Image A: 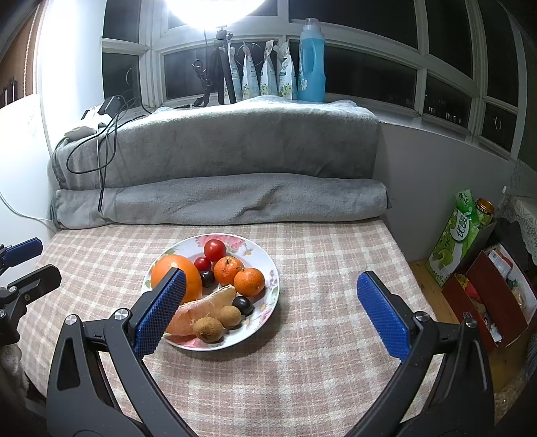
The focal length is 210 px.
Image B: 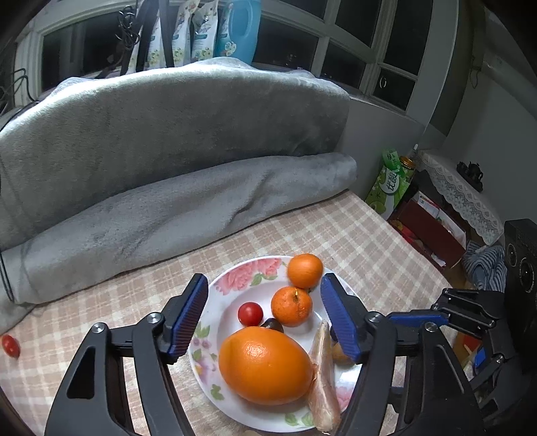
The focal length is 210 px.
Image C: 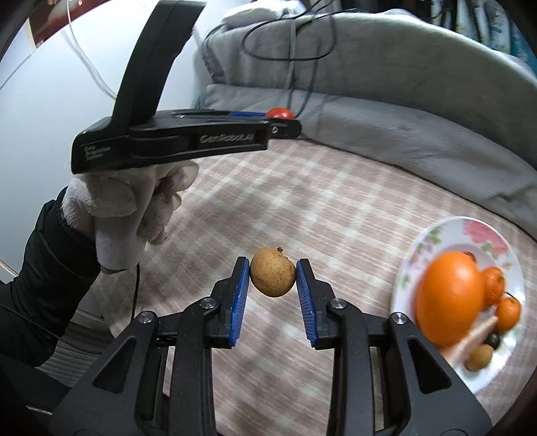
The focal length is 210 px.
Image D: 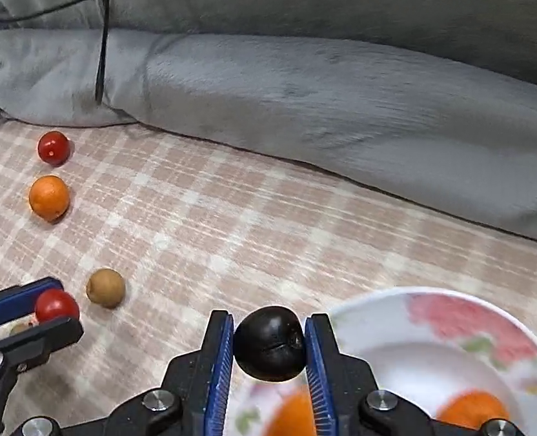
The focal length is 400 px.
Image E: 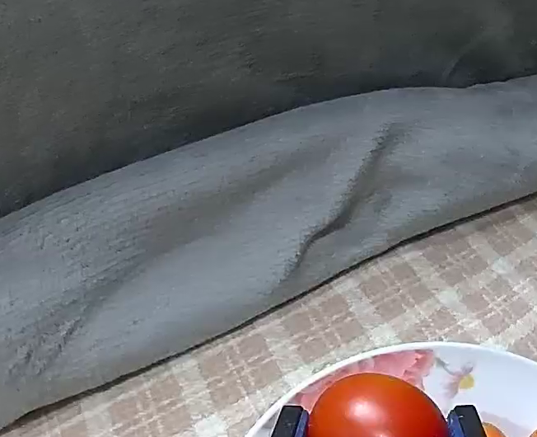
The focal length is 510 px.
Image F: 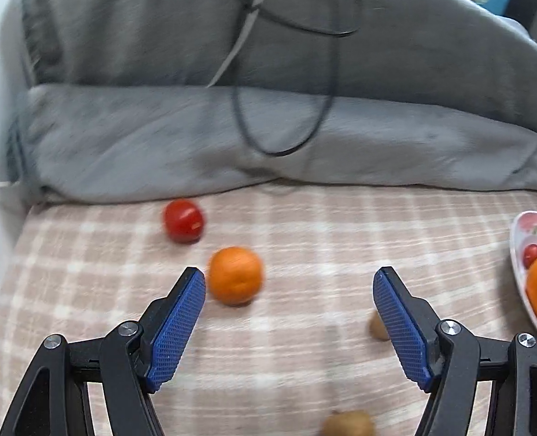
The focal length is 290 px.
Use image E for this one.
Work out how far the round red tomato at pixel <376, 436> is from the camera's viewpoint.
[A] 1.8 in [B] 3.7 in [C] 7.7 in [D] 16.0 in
[B]
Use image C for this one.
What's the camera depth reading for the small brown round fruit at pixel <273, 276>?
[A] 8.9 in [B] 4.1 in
[B]
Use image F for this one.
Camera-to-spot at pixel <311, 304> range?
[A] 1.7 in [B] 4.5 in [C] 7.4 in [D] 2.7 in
[C]
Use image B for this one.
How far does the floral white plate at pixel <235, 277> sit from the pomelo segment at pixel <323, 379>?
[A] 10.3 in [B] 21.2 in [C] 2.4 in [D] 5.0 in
[D]
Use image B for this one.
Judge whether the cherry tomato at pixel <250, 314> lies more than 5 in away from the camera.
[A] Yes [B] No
[A]
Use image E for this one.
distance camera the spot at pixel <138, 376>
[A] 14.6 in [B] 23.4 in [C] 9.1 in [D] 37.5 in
[C]
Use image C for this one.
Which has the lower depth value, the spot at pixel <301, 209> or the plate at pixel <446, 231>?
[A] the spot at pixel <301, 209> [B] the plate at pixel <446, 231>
[B]
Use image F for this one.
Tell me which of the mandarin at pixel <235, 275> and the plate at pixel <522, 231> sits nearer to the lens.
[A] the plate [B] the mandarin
[B]
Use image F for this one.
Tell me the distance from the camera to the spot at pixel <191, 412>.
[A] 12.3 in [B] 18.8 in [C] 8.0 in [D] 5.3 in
[D]
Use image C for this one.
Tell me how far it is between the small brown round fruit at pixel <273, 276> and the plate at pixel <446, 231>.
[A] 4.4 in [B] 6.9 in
[B]
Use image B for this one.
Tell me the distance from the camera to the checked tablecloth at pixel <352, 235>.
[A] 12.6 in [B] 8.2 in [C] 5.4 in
[A]
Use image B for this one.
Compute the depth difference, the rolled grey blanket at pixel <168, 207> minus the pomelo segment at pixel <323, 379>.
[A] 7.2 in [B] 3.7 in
[B]
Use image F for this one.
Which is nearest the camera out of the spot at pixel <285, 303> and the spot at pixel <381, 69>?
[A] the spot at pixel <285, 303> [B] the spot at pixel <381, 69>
[A]
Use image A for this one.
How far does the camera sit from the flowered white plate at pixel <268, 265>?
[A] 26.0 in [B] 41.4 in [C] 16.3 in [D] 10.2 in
[D]
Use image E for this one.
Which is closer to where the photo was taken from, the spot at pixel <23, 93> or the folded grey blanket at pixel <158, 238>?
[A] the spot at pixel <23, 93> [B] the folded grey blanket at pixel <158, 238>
[A]
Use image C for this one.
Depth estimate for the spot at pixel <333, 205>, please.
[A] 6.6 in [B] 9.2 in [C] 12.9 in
[B]
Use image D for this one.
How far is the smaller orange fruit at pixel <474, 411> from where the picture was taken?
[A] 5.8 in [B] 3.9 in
[A]
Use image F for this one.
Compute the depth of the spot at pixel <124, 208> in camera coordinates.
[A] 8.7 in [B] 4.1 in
[A]
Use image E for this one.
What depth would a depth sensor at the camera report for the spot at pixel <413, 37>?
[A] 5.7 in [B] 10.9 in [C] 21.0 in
[B]
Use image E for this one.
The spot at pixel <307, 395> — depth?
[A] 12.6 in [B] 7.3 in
[B]
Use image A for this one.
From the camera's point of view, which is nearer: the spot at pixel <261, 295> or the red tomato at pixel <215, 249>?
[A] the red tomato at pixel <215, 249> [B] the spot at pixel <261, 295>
[B]
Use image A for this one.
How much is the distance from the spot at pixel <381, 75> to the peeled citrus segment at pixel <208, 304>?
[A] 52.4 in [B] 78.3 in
[A]
